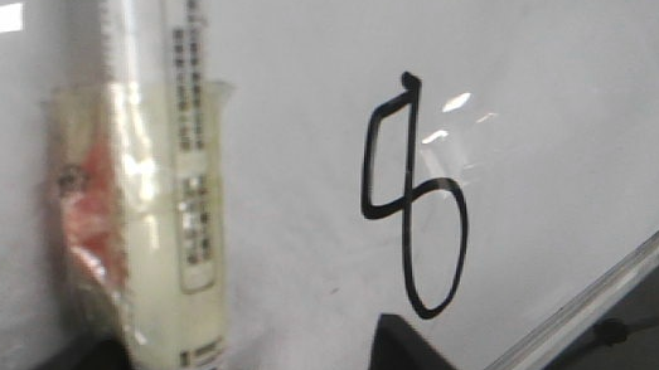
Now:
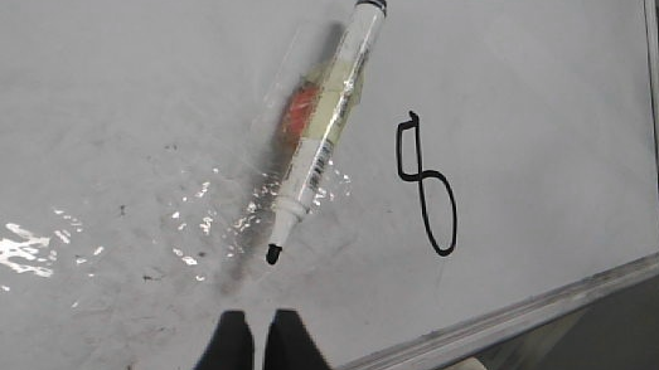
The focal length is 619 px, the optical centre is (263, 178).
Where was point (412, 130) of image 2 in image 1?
[404, 111]
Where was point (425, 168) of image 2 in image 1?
[420, 179]
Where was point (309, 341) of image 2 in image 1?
on the gripper
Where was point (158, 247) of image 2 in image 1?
out of view
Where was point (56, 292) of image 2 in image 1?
out of view
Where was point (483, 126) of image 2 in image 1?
[546, 63]
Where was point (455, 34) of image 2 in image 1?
out of view
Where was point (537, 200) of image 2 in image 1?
[603, 163]
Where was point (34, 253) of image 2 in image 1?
out of view
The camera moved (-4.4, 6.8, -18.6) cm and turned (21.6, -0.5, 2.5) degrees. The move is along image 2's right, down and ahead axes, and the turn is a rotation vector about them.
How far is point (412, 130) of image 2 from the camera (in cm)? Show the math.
Same point in image 1: (404, 111)
Lens distortion: small
With the camera's turn undone = (404, 111) rotated by (-21.6, 0.5, -2.5) degrees = (416, 342)
Disparity in y = 342 − 130 = 212 px
Pixels from centre = 342 − 178 = 164 px
Depth = (focal length × move down − pixels from centre × move ahead) / disparity = (619 × 6.8 − 164 × (-18.6)) / 212 = (4209.2 − (-3050.4)) / 212 = 7259.6 / 212 = 34.2 cm
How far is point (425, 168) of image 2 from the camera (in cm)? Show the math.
Same point in image 1: (420, 179)
Lens distortion: small
With the camera's turn undone = (420, 179) rotated by (-21.6, 0.5, -2.5) degrees = (443, 417)
Disparity in y = 417 − 168 = 249 px
Pixels from centre = 417 − 178 = 239 px
Depth = (focal length × move down − pixels from centre × move ahead) / disparity = (619 × 6.8 − 239 × (-18.6)) / 249 = (4209.2 − (-4445.4)) / 249 = 8654.6 / 249 = 34.8 cm
